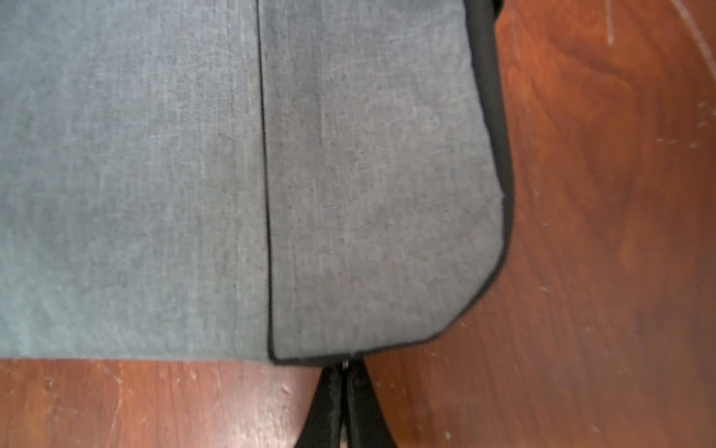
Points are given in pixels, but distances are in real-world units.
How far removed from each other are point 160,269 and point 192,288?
12 mm

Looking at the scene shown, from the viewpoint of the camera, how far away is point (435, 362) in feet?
0.33

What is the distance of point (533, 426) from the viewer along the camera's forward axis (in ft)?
0.31

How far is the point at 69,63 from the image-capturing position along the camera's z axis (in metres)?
0.09

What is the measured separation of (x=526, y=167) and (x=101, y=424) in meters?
0.21

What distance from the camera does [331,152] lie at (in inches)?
3.34

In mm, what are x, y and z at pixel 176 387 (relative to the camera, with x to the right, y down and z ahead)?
(-75, 66, 108)

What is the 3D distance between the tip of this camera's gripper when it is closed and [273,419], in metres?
0.04

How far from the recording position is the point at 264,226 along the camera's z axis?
8.2cm

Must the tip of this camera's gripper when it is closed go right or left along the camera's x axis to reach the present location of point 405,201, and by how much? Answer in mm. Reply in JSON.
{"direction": "right", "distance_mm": 18}

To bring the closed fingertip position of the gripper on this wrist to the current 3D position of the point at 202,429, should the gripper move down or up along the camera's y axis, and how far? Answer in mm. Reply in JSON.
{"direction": "down", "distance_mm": 31}

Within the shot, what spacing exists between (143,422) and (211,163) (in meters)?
0.11

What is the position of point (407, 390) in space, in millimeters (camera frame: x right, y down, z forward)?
(22, 62, 100)

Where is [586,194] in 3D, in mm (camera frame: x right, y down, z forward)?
(97, -11, 103)

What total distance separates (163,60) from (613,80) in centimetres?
18.3

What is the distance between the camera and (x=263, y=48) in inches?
3.47

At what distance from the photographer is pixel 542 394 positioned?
0.10 metres

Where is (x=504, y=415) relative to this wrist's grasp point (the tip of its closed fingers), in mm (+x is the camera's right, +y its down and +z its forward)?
(59, 19, 2)

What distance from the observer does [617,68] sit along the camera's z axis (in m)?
0.11

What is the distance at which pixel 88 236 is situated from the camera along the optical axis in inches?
3.34

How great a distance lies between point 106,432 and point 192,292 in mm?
85

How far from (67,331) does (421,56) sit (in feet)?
0.52
